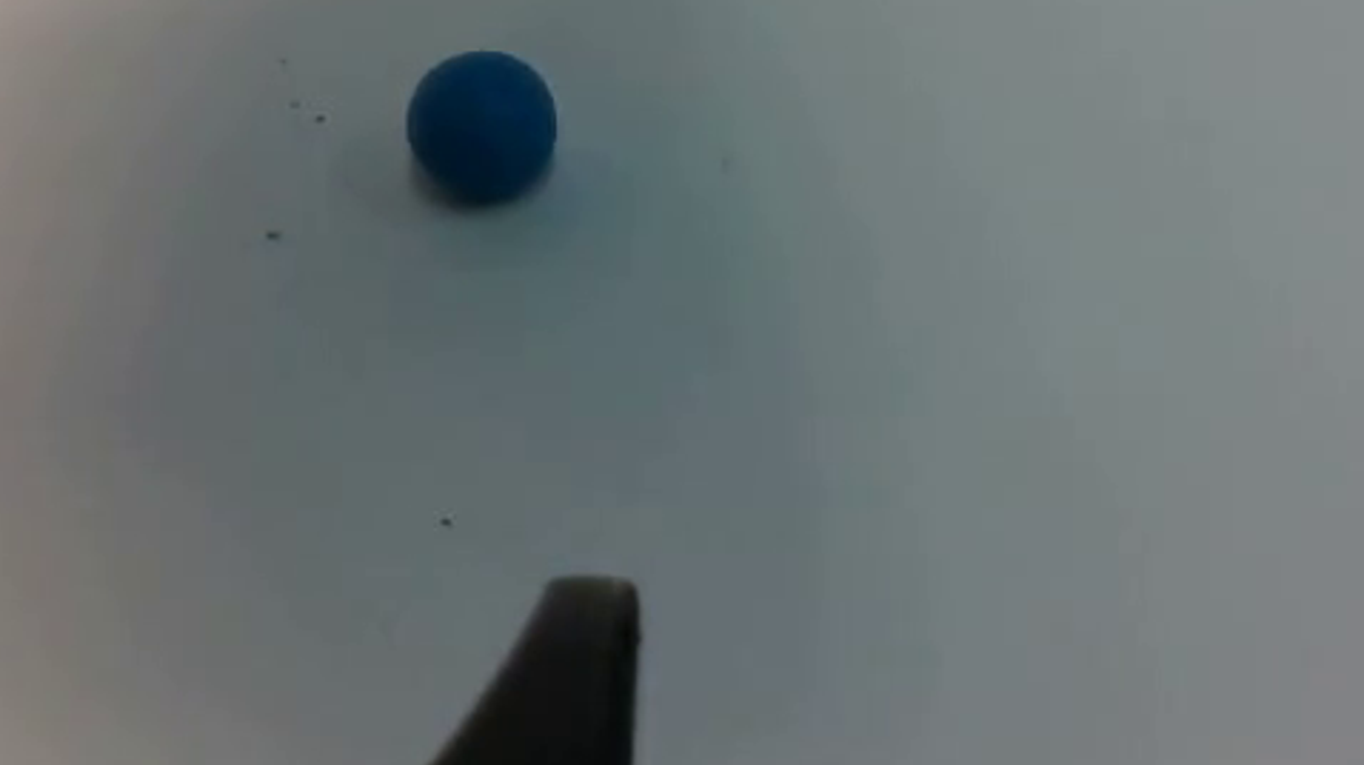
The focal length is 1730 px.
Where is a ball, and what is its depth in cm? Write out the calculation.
Location: (480, 124)
Opposite edges: (482, 52), (482, 209)
Size in the image = 209 - 52 = 157 px
Physical size ≈ 4.8 cm
Distance = focal length × physical size / size in the image = 1730 × 4.8 / 157 = 52.9 cm
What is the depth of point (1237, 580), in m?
0.42
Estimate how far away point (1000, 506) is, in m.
0.44
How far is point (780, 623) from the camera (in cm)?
42.4
